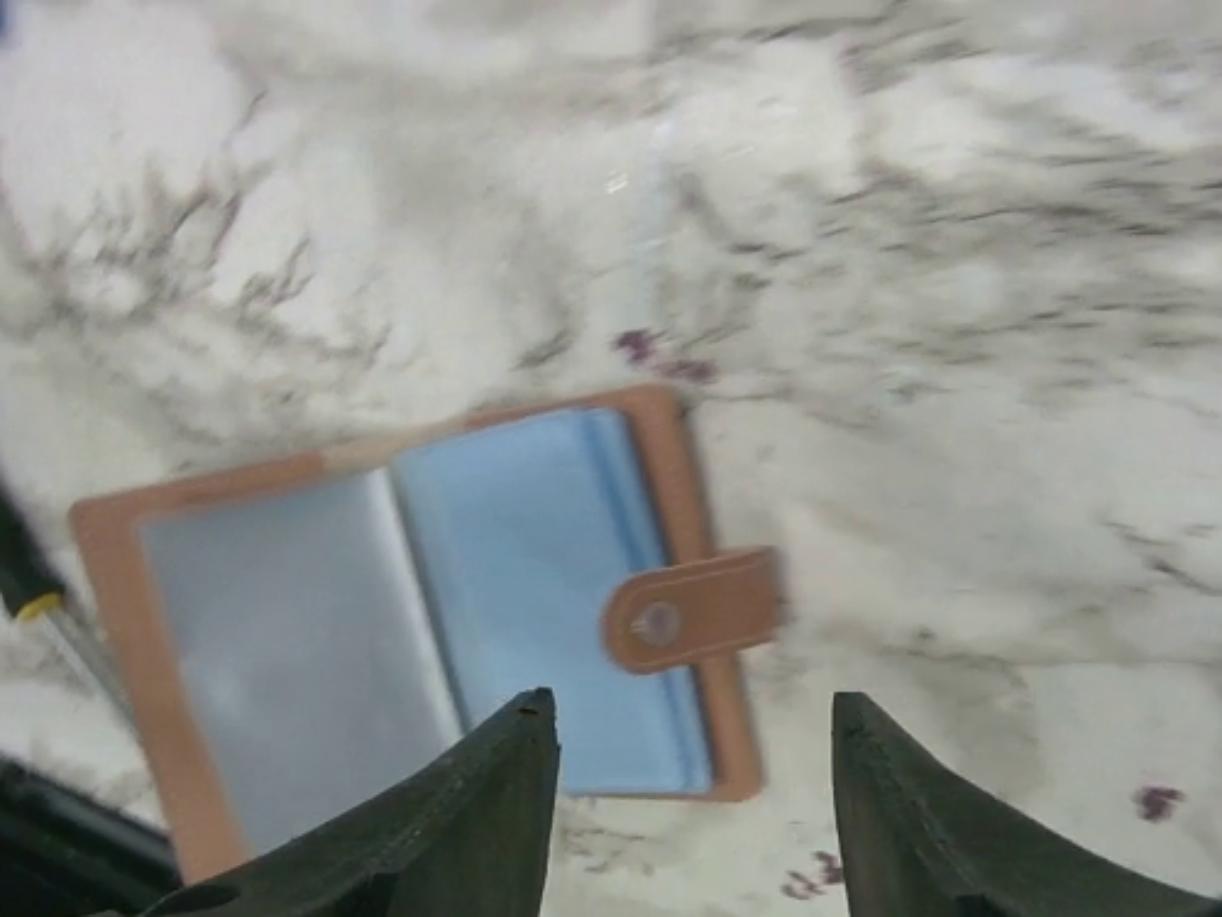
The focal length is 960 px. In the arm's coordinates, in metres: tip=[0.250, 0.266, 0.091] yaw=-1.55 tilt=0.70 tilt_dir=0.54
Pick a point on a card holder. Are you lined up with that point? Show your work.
Card holder: at (668, 627)
Going straight down, the gripper lands at: (837, 590)
Gap right in the image ≈ -0.027 m
Gap up in the image ≈ -0.001 m
Image right, in the arm's axes = (cos(yaw), sin(yaw)) = (cos(-1.55), sin(-1.55)) = (0.021, -1.000)
Image up, in the arm's axes = (-sin(yaw), cos(yaw)) = (1.000, 0.021)
Move = gap right × image right + gap up × image up = -0.027 × (0.021, -1.000) + (-0.001) × (1.000, 0.021) = (-0.002, 0.027) m
Target = tip + move = (0.250, 0.266) + (-0.002, 0.027) = (0.248, 0.293) m
Distance to move = √((-0.002)² + 0.027²) = 0.027 m
Lined up (within 0.02 m)? 0.027 ≥ 0.02, so no
